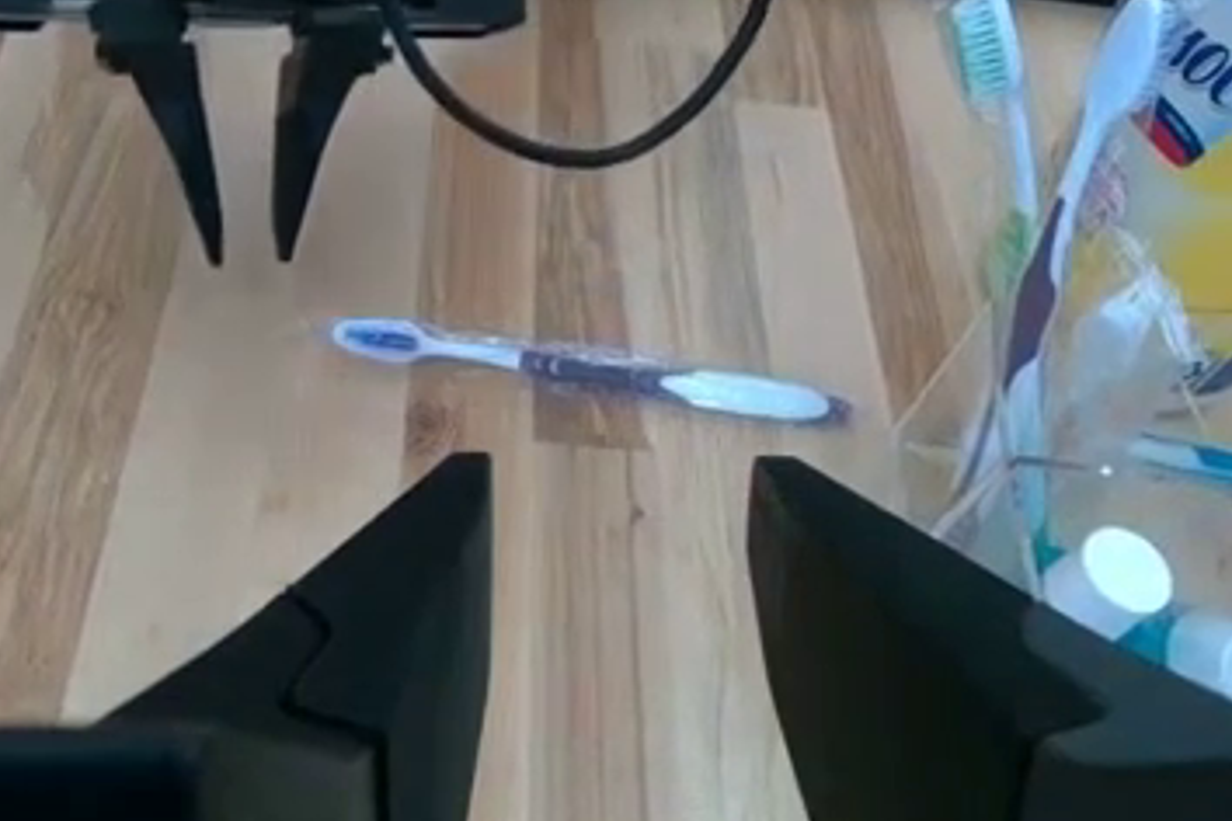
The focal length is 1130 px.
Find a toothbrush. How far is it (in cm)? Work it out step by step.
Position in the image: (381, 339)
Opposite edges: (331, 331), (851, 411)
Span in pixels = sqrt((851 - 331)**2 + (411 - 331)**2) = 526 px
Physical span ~ 18.9 cm
Distance from the camera = focal length * physical span / span in pixels = 1130 * 18.9 / 526 = 40.6 cm
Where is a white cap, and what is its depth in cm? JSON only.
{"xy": [1108, 582], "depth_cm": 27.2}
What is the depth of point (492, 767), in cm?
32.0
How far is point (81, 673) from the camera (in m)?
0.318
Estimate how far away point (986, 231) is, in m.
0.477
